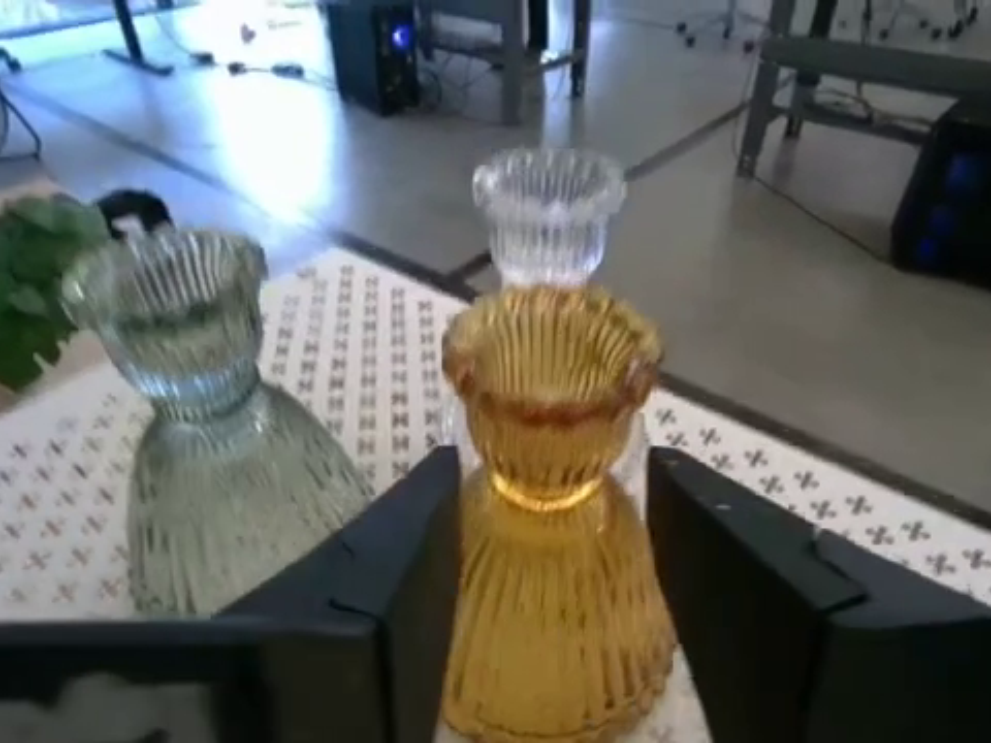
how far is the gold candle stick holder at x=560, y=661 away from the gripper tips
0.04m
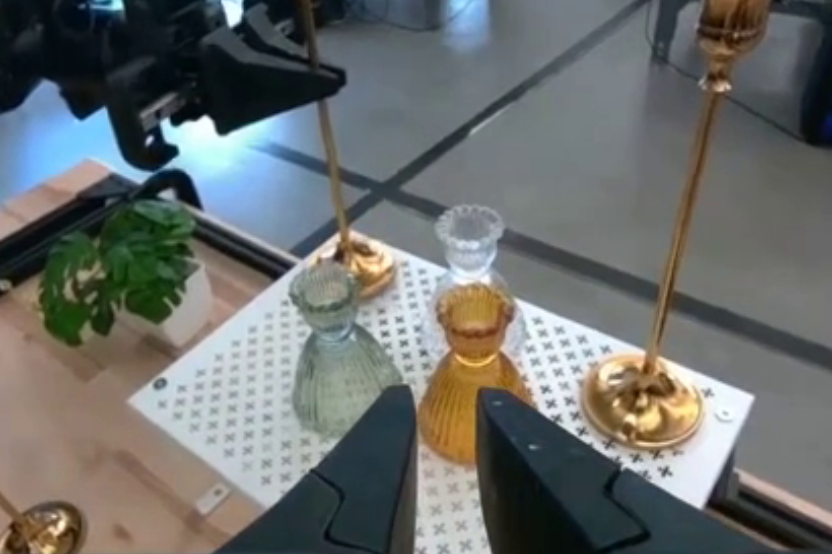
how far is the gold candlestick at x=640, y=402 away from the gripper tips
0.29m
